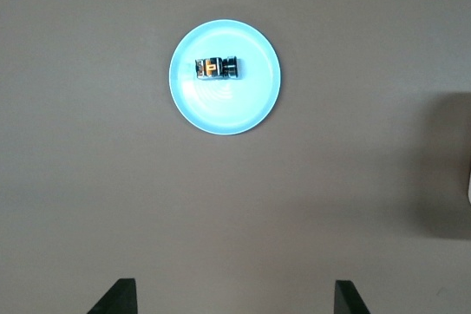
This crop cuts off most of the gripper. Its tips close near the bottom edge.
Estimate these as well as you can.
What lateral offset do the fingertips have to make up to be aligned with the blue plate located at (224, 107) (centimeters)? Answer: 4.6 centimeters left, roughly.
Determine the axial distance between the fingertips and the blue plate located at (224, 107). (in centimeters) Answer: Estimated 42.5 centimeters.
